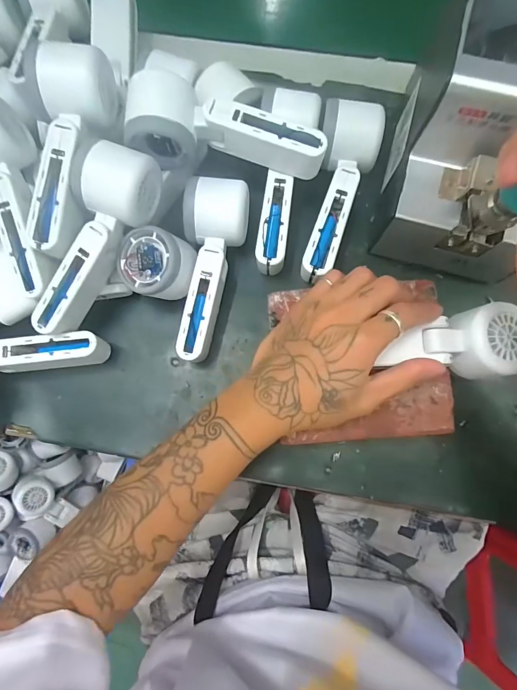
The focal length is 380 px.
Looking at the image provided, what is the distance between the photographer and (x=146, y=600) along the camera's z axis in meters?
0.44

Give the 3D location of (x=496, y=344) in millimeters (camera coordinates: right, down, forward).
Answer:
(182, -1, 291)

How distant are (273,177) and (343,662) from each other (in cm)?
42.0

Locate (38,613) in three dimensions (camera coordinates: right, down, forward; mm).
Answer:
(-146, 178, 250)

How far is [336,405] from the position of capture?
0.869 ft

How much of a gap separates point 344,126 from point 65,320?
29.6cm

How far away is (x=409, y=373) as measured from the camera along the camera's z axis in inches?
11.03

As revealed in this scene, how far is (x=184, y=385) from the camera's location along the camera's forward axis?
1.180 feet

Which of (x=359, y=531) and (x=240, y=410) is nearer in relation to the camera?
(x=240, y=410)

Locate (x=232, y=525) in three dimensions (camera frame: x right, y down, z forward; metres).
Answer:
(-0.034, 0.233, 0.489)

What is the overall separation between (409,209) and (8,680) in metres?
0.40

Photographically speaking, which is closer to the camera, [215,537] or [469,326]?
[469,326]

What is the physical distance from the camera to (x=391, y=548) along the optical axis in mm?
464

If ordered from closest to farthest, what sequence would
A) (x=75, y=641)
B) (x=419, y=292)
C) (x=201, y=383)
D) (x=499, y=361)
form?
(x=75, y=641), (x=499, y=361), (x=419, y=292), (x=201, y=383)

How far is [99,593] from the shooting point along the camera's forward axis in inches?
10.22

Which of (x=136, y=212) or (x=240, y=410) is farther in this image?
(x=136, y=212)

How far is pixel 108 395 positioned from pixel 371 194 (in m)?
0.33

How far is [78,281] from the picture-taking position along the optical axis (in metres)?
0.31

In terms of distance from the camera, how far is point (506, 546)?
0.76 m

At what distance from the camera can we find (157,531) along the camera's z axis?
0.27 metres

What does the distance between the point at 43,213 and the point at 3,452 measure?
1.665 feet

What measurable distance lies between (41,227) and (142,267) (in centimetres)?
8.0

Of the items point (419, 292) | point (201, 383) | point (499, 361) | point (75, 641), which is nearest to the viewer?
point (75, 641)
